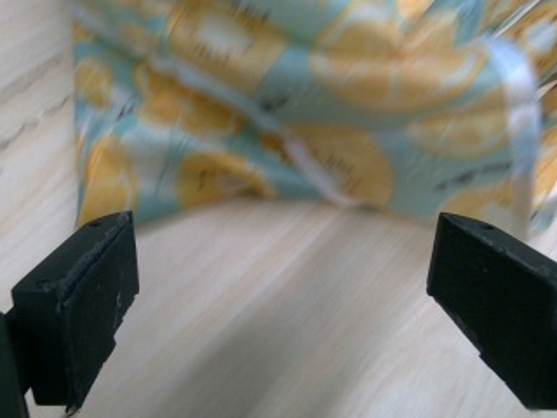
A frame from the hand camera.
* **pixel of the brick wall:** not in frame
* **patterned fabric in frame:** Y
